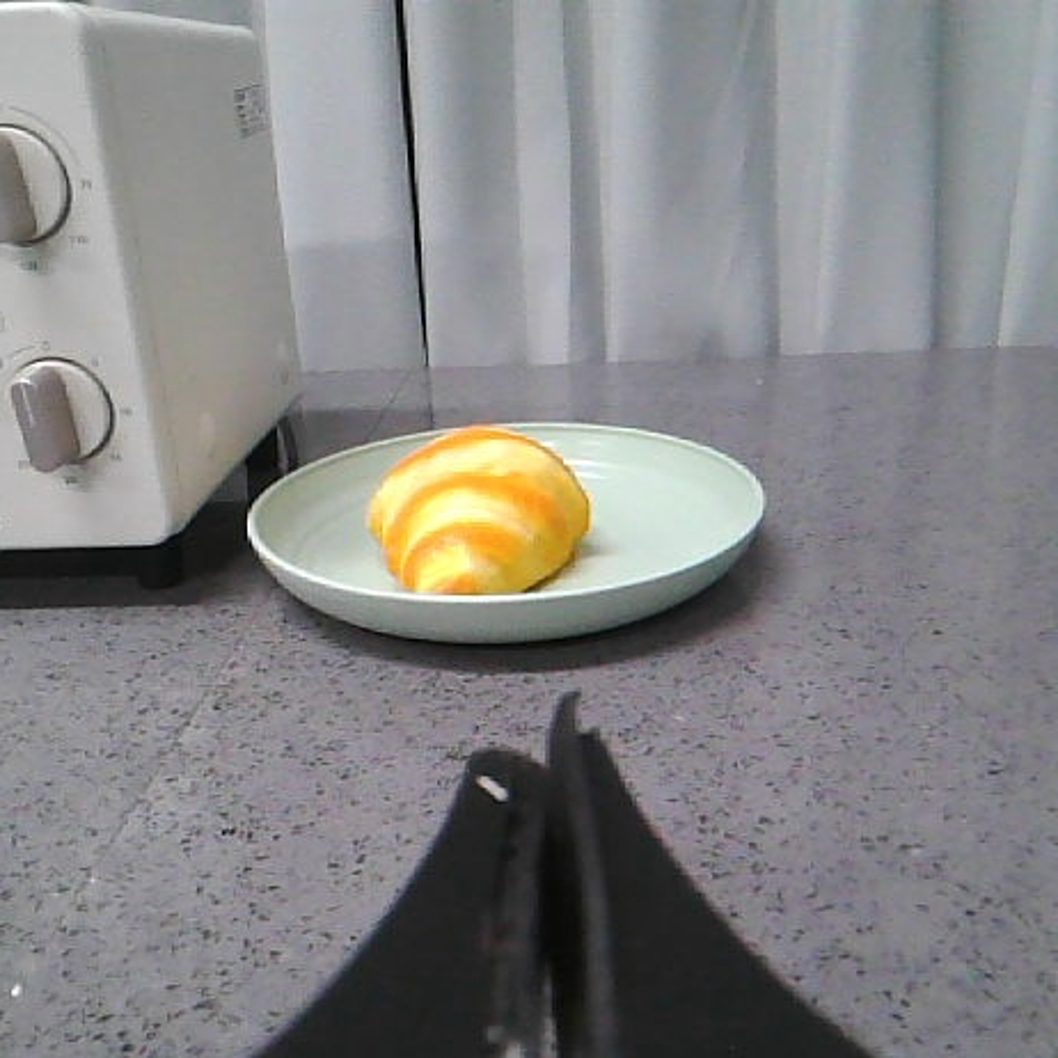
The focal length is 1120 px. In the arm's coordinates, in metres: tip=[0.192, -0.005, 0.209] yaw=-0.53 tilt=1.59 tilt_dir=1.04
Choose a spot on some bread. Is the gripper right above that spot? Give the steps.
Bread: pixel (477, 507)
Where the gripper would land: below the image
Offset right in the image ≈ -0.024 m
Offset up in the image ≈ 0.274 m
Image right, in the arm's axes = (cos(yaw), sin(yaw)) = (cos(-0.53), sin(-0.53)) = (0.863, -0.506)
Image up, in the arm's axes = (-sin(yaw), cos(yaw)) = (0.506, 0.863)
Move = offset right × image right + offset up × image up = -0.024 × (0.863, -0.506) + 0.274 × (0.506, 0.863) = (0.118, 0.249) m
New position = tip + move = (0.192, -0.005) + (0.118, 0.249) = (0.310, 0.244) m
Length of the move = √(0.118² + 0.249²) = 0.276 m
Lined up (within 0.02 m)? 0.276 ≥ 0.02, so no
